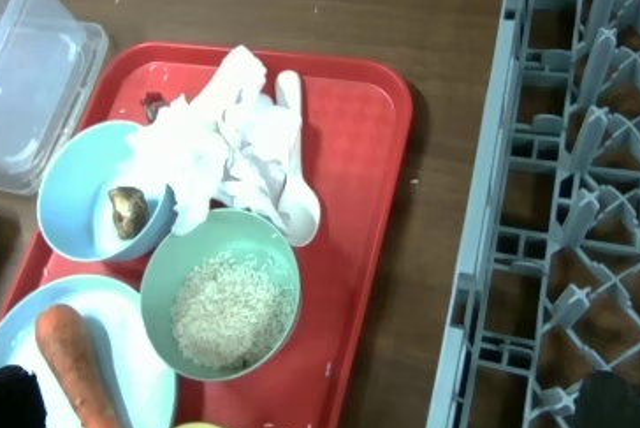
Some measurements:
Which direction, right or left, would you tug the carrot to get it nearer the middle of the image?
right
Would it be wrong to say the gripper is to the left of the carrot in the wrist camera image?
yes
